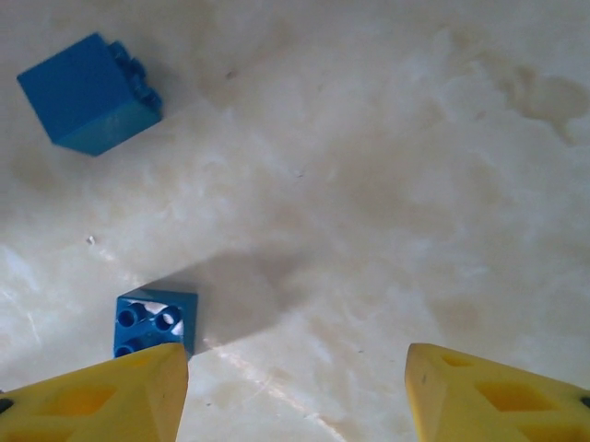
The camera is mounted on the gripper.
Prompt: If this photo were placed immediately to the left of another photo, would the bigger blue brick at pixel (x=89, y=92) be closer to the join than to this photo's outer edge?
Response: no

Prompt: Would the horizontal pixel coordinate of the centre be smaller than that of the bigger blue brick at pixel (x=89, y=92)?
Response: no

Prompt: Is the claim 'the small blue brick at pixel (x=154, y=322) is not on the left side of the photo' correct?
Response: no

